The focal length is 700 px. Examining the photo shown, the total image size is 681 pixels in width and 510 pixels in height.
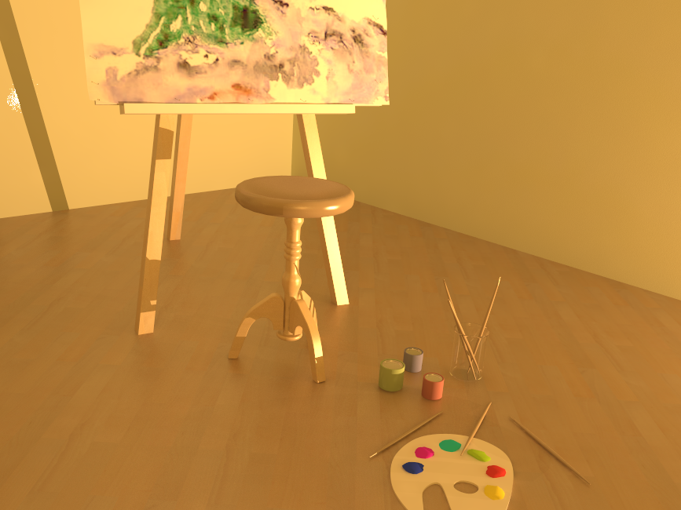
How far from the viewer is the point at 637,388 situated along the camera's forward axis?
2.15 m

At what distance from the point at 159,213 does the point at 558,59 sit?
6.38ft

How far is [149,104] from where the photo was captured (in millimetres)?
2146

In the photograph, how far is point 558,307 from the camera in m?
2.76

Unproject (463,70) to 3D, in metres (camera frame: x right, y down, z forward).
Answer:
(0.62, -0.93, 3.53)

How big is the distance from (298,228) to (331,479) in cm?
75

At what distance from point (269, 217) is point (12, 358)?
1854 millimetres

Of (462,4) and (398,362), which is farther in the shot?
(462,4)

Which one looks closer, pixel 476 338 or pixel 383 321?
pixel 476 338

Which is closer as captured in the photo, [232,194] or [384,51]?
[384,51]

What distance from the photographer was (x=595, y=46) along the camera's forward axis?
3.01m

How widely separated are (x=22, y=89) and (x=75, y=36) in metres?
0.37

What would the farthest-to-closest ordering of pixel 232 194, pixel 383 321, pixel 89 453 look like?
pixel 232 194
pixel 383 321
pixel 89 453

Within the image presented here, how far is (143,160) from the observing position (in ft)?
12.8

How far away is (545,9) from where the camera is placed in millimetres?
3154

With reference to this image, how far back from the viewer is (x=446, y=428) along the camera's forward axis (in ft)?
6.11

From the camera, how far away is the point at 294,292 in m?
2.11

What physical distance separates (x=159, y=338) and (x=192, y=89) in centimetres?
81

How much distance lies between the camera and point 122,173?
3829mm

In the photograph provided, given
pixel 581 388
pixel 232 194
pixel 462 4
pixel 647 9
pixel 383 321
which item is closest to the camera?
pixel 581 388

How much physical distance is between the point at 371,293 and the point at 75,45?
1988 millimetres

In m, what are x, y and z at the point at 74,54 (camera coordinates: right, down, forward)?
(-1.32, -1.00, 3.48)

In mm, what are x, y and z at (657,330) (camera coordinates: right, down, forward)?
(1182, 283, 2596)
